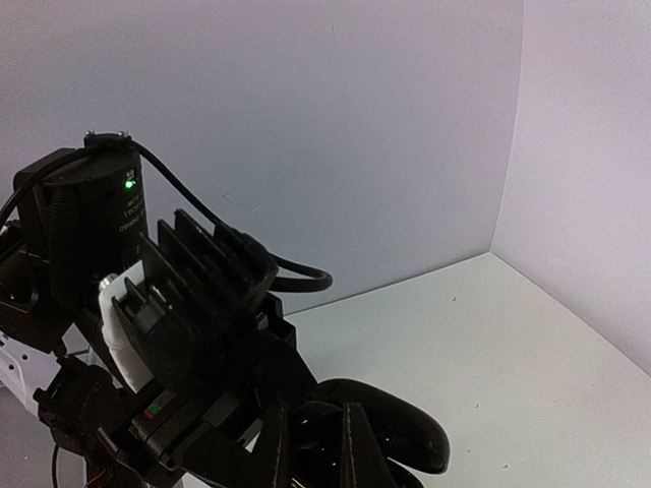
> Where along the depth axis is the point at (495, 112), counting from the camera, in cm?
Depth: 57.2 cm.
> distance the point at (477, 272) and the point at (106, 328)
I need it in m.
0.715 m
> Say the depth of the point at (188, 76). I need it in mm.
The depth is 361 mm.
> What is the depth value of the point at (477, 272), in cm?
Estimated at 68.2 cm.
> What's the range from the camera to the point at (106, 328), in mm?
I'd say 86 mm.
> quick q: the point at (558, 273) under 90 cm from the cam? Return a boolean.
True
